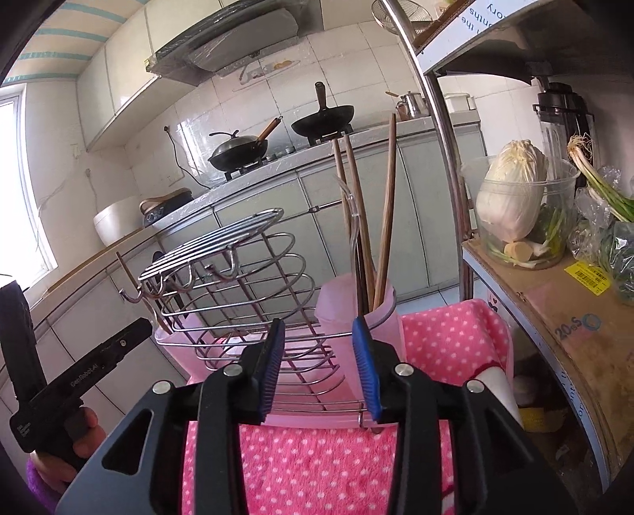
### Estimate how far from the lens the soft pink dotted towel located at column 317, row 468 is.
The depth is 0.192 m.

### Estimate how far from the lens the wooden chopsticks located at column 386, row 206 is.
The depth is 0.159 m.

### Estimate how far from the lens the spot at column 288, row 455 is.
The depth is 0.215 m.

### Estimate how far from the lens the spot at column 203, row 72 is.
The depth is 1.065 m.

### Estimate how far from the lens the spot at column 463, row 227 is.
The depth is 0.439 m.

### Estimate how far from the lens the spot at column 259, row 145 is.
The depth is 1.046 m.

